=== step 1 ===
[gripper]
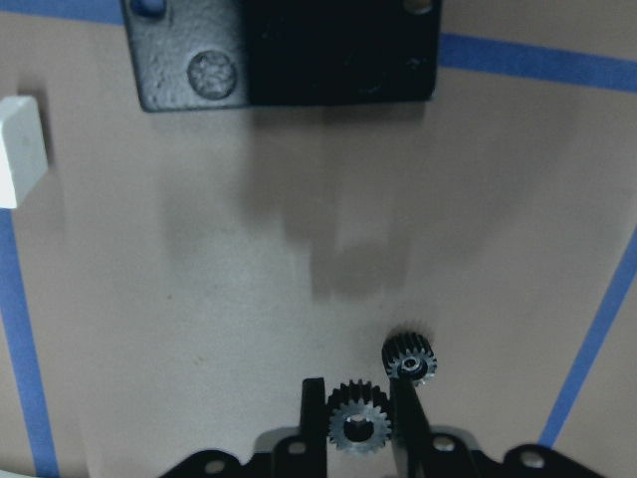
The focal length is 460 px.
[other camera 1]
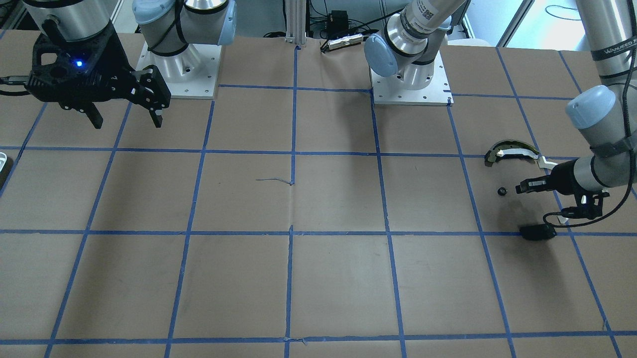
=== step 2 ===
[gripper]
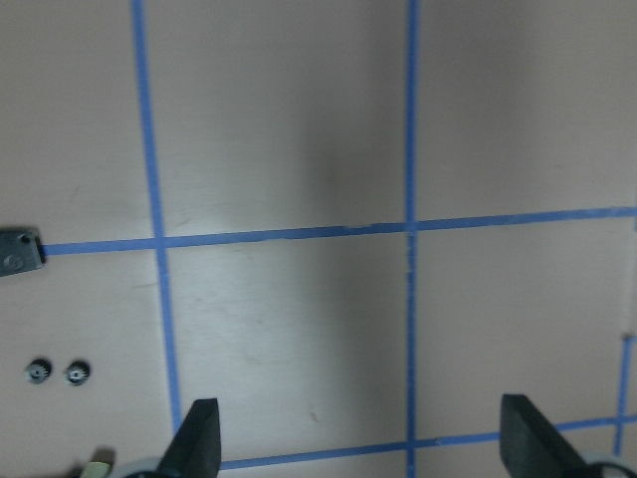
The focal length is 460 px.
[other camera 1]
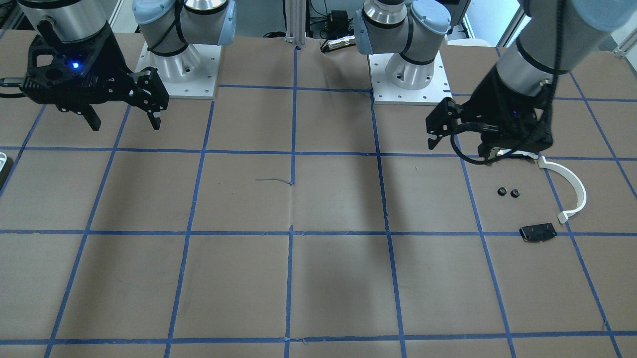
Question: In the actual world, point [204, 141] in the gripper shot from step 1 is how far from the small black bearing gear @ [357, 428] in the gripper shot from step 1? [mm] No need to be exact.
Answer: 106 millimeters

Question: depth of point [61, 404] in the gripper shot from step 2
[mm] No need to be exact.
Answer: 451 millimeters

